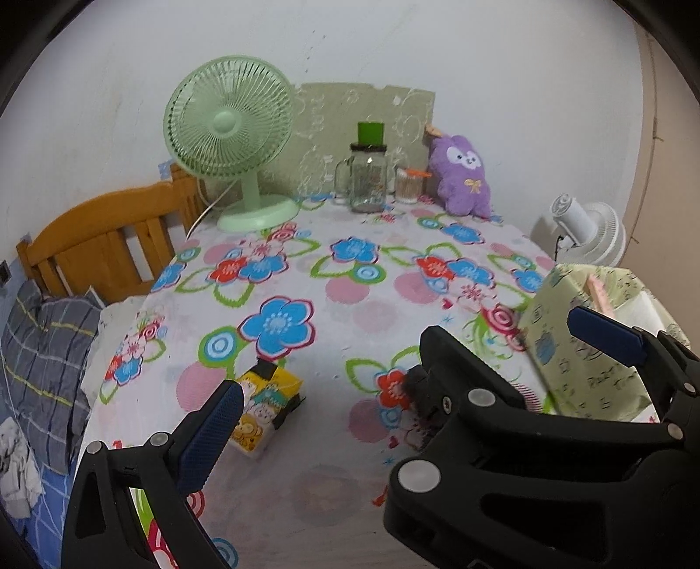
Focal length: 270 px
viewer distance to the spot at (x=153, y=179) (cm):
48.7
estimated depth of the spot at (x=278, y=272) (cm):
35.9
camera-to-yellow cartoon tissue pack at (x=267, y=403) distance (cm):
18.4
the spot at (x=550, y=180) vs the spot at (x=304, y=87) nearer:
spot at (x=304, y=87)
the spot at (x=143, y=310)–the yellow cartoon tissue pack at (x=267, y=403) distance (cm):
26.3
the spot at (x=143, y=310) depth from viewpoint (cm):
29.4
